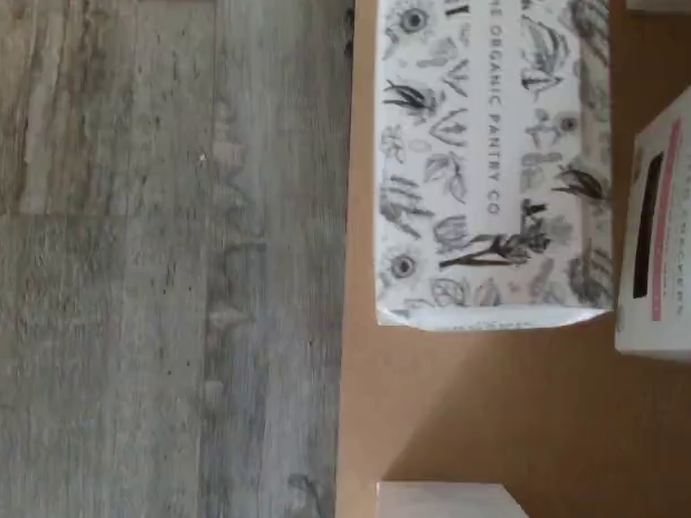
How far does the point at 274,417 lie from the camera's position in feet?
1.411

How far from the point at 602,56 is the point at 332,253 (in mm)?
270

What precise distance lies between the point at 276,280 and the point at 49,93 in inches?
7.79

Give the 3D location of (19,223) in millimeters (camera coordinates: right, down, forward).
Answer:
(-213, -23, 448)

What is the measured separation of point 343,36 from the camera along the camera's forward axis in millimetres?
460

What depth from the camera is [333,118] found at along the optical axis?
1.486 feet

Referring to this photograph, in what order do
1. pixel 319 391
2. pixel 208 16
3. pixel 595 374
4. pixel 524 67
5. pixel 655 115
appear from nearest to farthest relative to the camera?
pixel 524 67
pixel 595 374
pixel 655 115
pixel 319 391
pixel 208 16

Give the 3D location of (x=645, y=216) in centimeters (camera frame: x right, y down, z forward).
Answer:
(14.5, -2.0, 32.6)

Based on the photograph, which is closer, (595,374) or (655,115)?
(595,374)

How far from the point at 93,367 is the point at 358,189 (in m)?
0.210

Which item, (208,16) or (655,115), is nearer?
(655,115)

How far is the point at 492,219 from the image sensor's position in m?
0.181

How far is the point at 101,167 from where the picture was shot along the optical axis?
1.481ft

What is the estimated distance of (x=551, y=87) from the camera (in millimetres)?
185

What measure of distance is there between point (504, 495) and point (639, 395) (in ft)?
0.301

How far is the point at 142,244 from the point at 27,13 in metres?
0.179

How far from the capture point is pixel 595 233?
180 millimetres

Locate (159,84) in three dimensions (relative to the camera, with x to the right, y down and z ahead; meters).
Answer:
(-0.125, -0.117, 0.458)

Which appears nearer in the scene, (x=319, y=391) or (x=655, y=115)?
(x=655, y=115)

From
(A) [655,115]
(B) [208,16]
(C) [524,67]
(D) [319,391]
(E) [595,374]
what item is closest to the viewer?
(C) [524,67]

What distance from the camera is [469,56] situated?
0.622 ft

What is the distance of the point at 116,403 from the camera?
0.433 metres

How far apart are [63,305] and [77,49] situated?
17.2 centimetres
